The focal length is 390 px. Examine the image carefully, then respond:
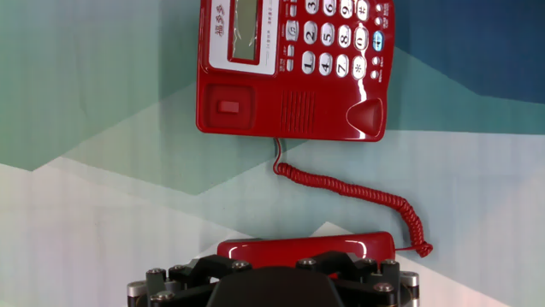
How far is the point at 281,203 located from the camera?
0.446m

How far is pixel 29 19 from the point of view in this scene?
44.5 centimetres

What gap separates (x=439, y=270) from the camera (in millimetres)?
448

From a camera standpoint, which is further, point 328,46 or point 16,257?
point 16,257

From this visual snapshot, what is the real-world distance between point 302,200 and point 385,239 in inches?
3.98

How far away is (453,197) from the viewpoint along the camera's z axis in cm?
44.7

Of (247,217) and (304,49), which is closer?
(304,49)

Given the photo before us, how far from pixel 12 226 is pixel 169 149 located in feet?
0.662

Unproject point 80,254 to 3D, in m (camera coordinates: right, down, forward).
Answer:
(-0.220, 0.116, 0.447)

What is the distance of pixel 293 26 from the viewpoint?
15.63 inches

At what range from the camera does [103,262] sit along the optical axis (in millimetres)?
447

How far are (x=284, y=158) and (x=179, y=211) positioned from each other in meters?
0.136

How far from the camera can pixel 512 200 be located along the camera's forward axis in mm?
449

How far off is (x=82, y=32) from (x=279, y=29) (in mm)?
229

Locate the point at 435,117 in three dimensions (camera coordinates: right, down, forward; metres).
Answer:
(0.189, -0.041, 0.447)

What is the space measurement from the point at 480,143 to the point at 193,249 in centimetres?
35.4

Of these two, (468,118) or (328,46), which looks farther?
(468,118)

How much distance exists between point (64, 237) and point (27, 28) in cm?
24.2

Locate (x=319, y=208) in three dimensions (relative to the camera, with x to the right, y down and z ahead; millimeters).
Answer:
(55, 64, 446)

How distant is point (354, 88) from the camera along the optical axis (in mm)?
413

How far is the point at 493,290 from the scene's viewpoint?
44.9 centimetres
